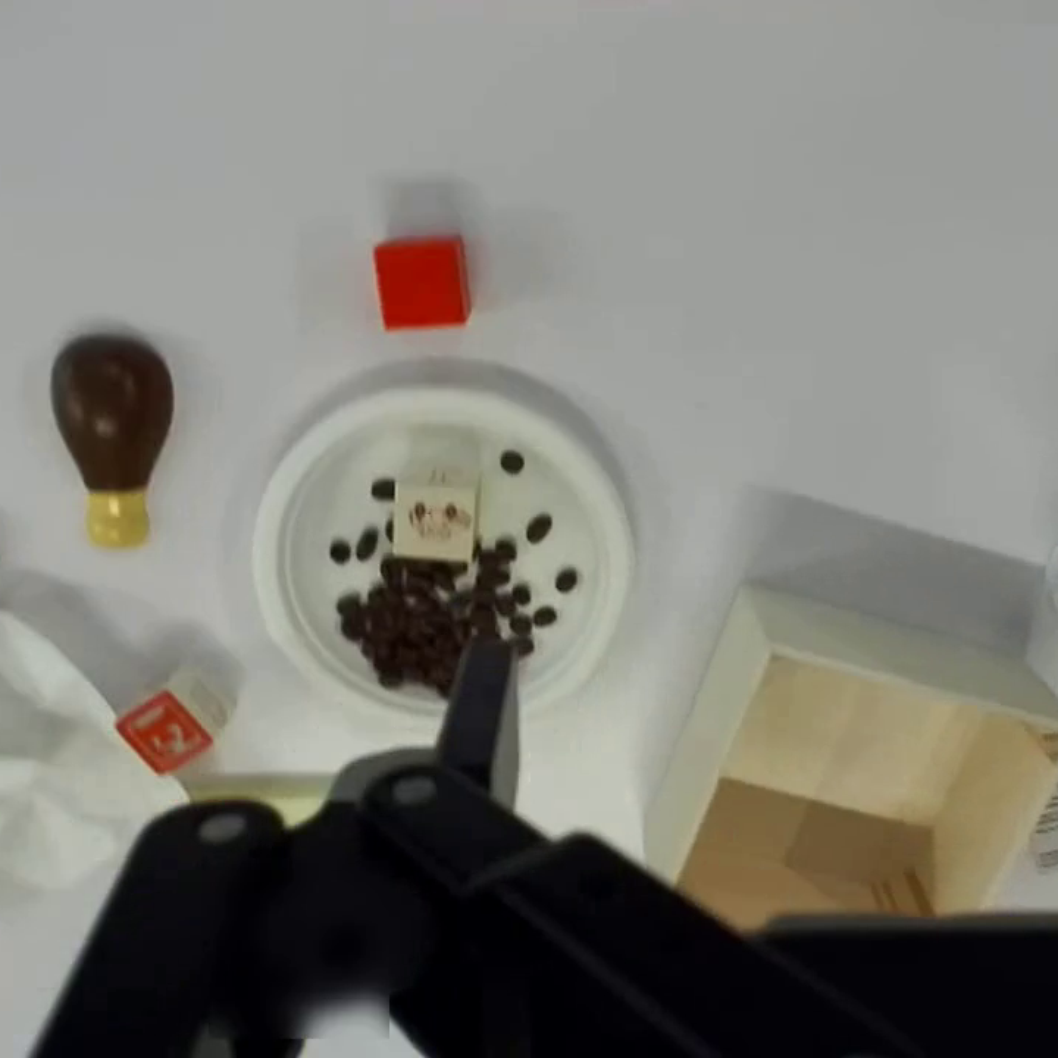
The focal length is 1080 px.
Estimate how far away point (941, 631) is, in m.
0.47
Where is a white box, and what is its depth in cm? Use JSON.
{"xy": [866, 766], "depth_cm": 48.8}
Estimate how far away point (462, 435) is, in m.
0.43
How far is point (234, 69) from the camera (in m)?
0.39
